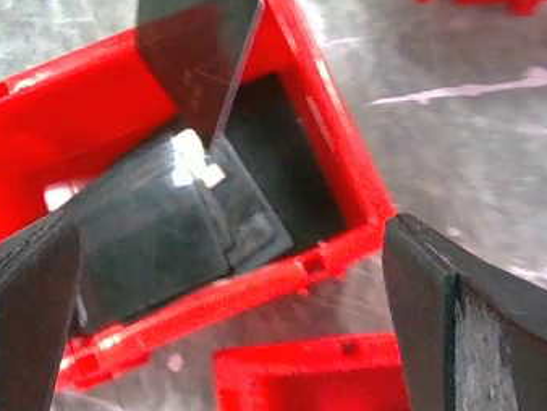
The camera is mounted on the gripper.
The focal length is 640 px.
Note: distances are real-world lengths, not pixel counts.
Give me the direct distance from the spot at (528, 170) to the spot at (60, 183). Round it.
Around 23 cm.
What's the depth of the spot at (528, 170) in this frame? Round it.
Close to 31 cm.
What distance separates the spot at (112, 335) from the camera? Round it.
Roughly 23 cm from the viewpoint.
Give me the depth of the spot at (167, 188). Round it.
Roughly 30 cm.
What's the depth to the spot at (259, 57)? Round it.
30 cm or so.
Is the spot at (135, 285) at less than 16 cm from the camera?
Nope.
